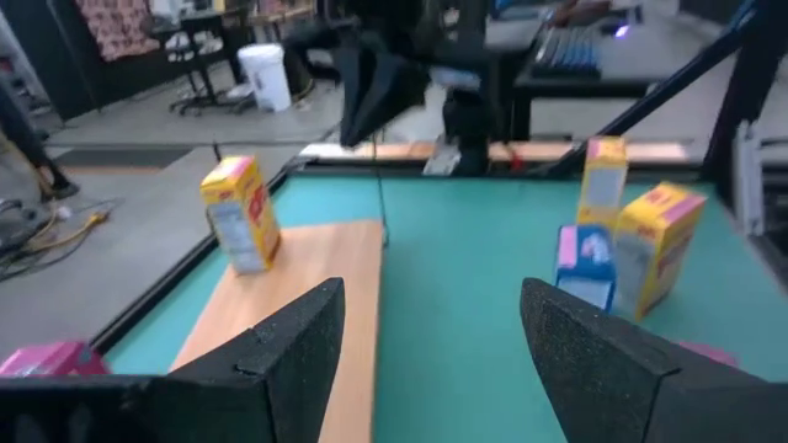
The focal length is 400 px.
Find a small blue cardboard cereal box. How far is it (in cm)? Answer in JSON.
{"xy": [584, 268], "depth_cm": 30.7}
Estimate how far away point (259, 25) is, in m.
4.276
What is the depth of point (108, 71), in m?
4.755
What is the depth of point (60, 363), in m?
0.230
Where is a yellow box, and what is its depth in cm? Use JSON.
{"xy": [234, 190], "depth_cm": 41.9}
